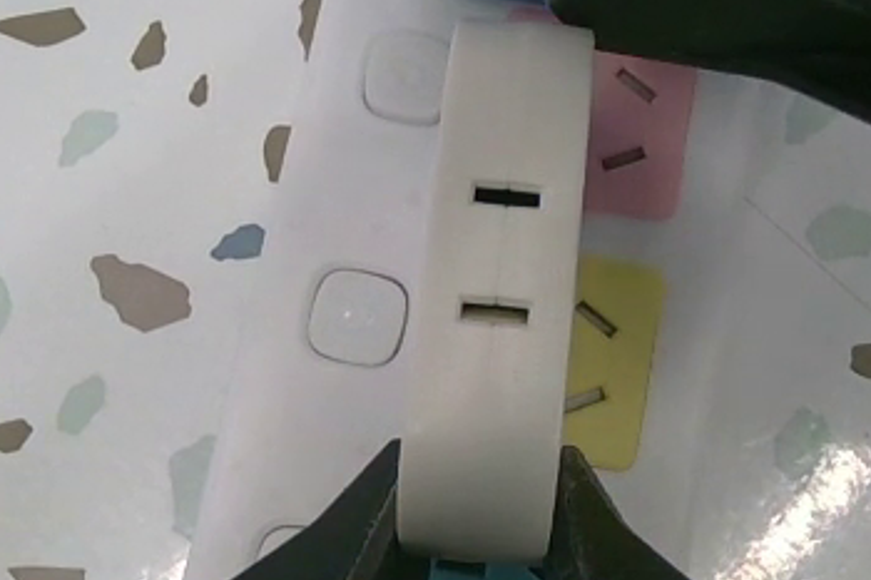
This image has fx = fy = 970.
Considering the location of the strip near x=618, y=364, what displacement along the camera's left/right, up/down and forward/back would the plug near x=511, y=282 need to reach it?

1.6cm right; 1.2cm down; 5.8cm forward

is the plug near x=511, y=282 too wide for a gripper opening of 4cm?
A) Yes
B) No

B)

